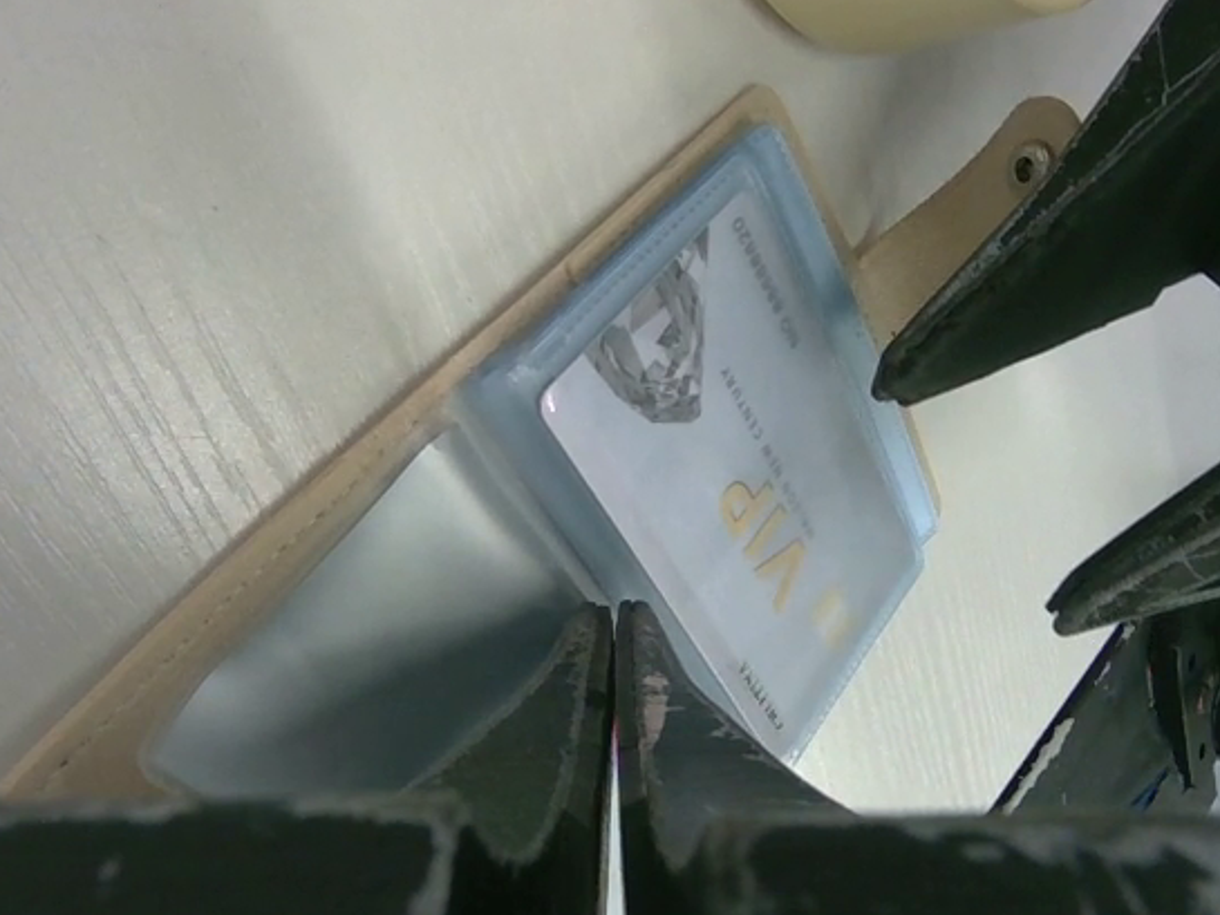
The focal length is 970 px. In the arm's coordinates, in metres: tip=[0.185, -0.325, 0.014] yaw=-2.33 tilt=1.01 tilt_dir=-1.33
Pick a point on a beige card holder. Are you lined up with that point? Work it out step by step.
Beige card holder: at (79, 763)
Going straight down, the gripper lands at: (580, 616)
Error right in the picture ≈ -0.074 m
Error up in the picture ≈ -0.007 m
Picture right, in the arm's axes = (cos(yaw), sin(yaw)) = (cos(-2.33), sin(-2.33)) = (-0.688, -0.725)
Picture up, in the arm's axes = (-sin(yaw), cos(yaw)) = (0.725, -0.688)
Move = error right · picture right + error up · picture up = -0.074 · (-0.688, -0.725) + (-0.007) · (0.725, -0.688) = (0.046, 0.058) m
New position = tip + move = (0.185, -0.325) + (0.046, 0.058) = (0.231, -0.267) m
Length of the move = √(0.046² + 0.058²) = 0.074 m
Lined up (within 0.02 m)? 0.074 ≥ 0.02, so no
